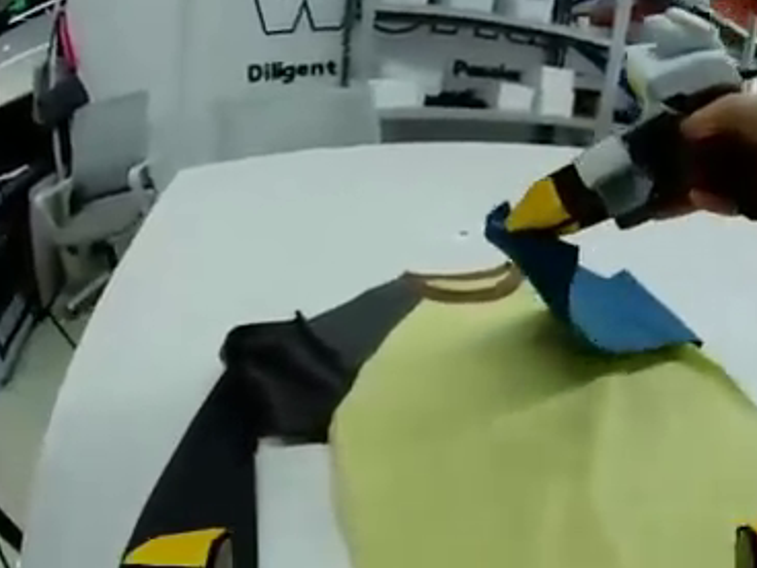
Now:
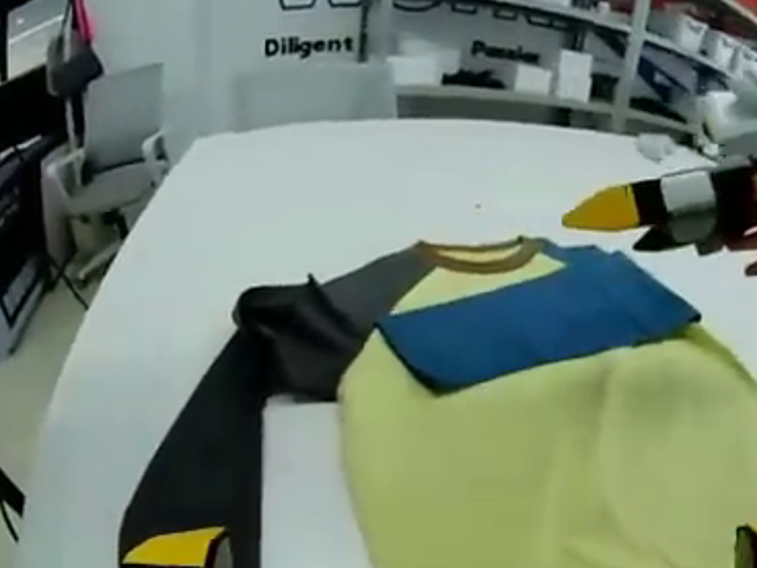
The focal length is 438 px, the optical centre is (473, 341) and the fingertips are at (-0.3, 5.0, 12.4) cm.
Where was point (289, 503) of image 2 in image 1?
[285, 547]
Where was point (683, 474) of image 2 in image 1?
[680, 499]
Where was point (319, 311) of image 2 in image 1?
[307, 349]
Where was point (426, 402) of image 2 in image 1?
[418, 437]
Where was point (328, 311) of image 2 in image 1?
[316, 348]
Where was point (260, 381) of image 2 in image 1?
[250, 423]
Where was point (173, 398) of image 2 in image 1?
[166, 439]
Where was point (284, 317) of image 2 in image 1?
[273, 357]
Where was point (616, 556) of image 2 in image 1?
out of view
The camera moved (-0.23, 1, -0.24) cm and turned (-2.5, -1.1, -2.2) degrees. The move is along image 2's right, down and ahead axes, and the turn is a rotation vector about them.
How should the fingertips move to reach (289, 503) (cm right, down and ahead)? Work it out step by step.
In image 1: (285, 547)
Lens distortion: too large to triangulate
Depth: about 22.3 cm
Right of the camera: about -10.5 cm
Down from the camera: about 9.3 cm
From the fingertips = (right, down, depth) - fingertips = (-10.5, 9.3, 22.3) - (-0.3, 5.0, 12.4) = (-10.2, 4.3, 9.9) cm
Between the fingers? no
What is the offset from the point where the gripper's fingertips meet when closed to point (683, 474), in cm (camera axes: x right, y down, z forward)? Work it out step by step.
In image 1: (680, 499)
Lens distortion: too large to triangulate
Depth: about 26.7 cm
Right of the camera: about 14.5 cm
Down from the camera: about 9.2 cm
From the fingertips = (right, down, depth) - fingertips = (14.5, 9.2, 26.7) - (-0.3, 5.0, 12.4) = (14.8, 4.2, 14.3) cm
Between the fingers? no
